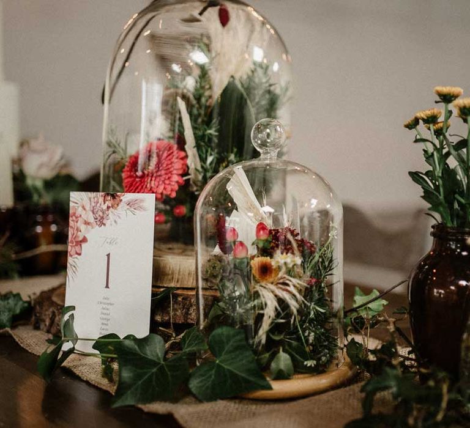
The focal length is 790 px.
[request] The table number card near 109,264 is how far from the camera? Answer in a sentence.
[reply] The camera sees the table number card near 109,264 at a depth of 75 cm.
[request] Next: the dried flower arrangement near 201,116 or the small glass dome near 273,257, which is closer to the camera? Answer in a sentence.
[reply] Looking at the dried flower arrangement near 201,116 and the small glass dome near 273,257, what sits nearer the lens is the small glass dome.
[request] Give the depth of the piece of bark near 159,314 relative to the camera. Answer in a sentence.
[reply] From where the picture was taken, the piece of bark near 159,314 is about 77 cm away.
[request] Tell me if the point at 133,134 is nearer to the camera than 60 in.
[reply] Yes
